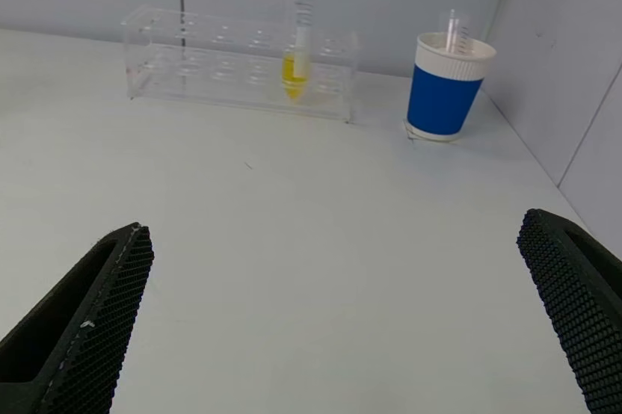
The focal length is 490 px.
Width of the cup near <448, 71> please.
63 millimetres.
